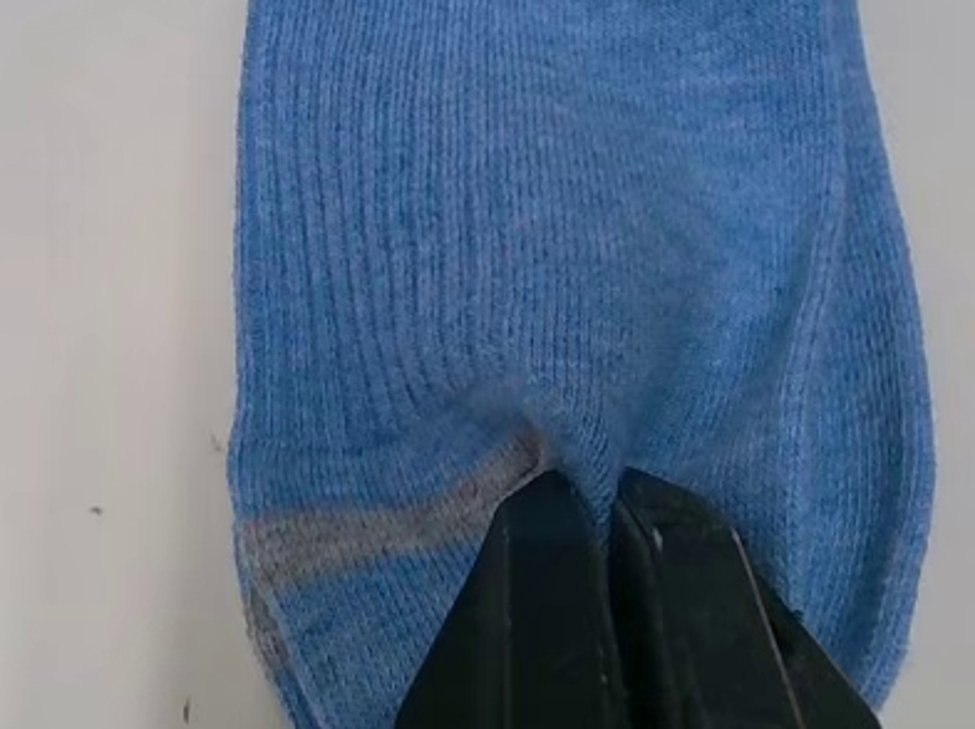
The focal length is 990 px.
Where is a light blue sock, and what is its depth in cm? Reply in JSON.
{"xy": [566, 207], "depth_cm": 11.2}
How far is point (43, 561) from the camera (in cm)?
12.2
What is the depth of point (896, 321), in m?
0.11
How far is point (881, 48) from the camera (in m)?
0.13
